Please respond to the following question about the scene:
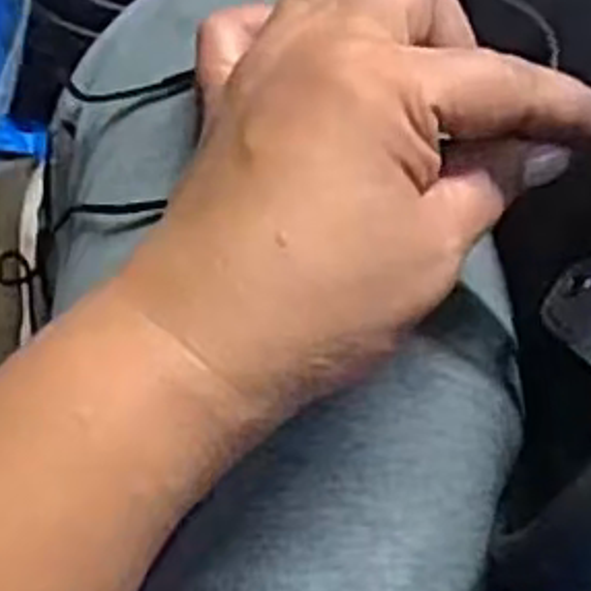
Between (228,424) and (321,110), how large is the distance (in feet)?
0.229

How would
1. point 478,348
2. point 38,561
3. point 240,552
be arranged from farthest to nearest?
point 478,348 → point 240,552 → point 38,561

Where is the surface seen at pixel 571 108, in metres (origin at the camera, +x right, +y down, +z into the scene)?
(0.067, -0.045, 0.285)

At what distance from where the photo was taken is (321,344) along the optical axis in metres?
0.260

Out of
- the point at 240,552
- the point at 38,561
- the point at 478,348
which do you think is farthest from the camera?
the point at 478,348

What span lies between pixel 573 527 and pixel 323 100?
0.116 metres

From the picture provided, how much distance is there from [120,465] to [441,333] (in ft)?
0.365

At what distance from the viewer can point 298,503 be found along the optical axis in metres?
0.307

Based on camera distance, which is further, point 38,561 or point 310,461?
point 310,461

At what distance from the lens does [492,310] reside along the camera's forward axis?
34.8 centimetres

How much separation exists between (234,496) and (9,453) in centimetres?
7.6

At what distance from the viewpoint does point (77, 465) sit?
247 millimetres

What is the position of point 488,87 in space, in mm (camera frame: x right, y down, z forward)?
(44, -48, 271)

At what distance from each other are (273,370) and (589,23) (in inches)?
5.52

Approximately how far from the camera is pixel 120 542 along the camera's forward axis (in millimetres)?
255

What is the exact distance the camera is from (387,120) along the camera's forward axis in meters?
0.258

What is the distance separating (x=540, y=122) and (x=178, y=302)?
9.7 centimetres

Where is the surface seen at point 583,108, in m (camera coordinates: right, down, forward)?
(0.070, -0.046, 0.288)

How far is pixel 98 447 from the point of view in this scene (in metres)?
0.249

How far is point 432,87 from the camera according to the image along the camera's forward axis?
10.40 inches

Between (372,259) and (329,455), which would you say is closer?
(372,259)

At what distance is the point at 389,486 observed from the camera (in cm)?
31.2

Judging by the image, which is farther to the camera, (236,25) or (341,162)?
(236,25)
